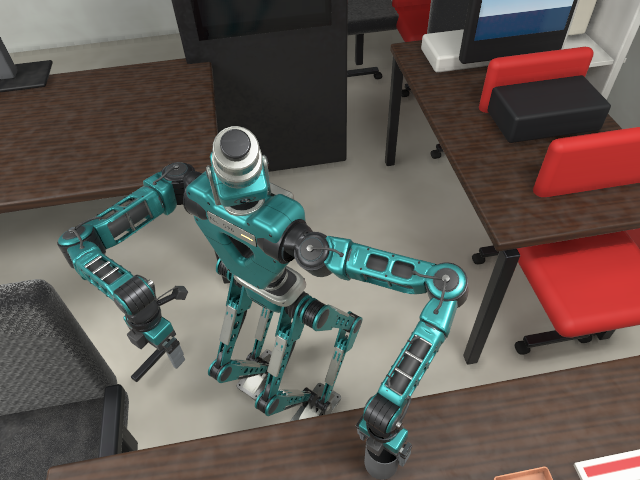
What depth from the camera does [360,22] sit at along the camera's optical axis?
3.152 metres

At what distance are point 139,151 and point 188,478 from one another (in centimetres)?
128.9

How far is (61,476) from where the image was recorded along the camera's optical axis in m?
1.259

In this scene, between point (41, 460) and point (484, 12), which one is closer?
point (41, 460)

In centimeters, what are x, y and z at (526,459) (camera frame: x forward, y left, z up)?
(125.0, -49.2, -52.3)

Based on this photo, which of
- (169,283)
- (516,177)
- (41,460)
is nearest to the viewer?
(41,460)

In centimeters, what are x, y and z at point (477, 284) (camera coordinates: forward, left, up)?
(249.4, -74.8, -21.1)

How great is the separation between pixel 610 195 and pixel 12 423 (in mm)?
2035

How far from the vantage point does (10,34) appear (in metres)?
3.989

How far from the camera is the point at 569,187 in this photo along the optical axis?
1.779 metres

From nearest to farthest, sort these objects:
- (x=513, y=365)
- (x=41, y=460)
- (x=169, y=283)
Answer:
(x=41, y=460) < (x=513, y=365) < (x=169, y=283)

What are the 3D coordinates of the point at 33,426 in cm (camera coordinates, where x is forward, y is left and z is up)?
(153.9, 84.0, -54.7)

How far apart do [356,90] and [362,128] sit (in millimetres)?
426

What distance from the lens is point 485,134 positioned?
2.031 metres

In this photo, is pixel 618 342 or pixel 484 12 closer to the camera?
pixel 484 12

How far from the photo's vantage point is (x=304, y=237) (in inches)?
47.31

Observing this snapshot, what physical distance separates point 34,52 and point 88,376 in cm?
354.9

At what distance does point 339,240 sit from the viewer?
46.32 inches

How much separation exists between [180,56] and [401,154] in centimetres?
196.1

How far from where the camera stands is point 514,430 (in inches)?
51.01

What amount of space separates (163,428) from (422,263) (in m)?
1.460

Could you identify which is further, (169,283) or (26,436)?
(169,283)

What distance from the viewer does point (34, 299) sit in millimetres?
1220
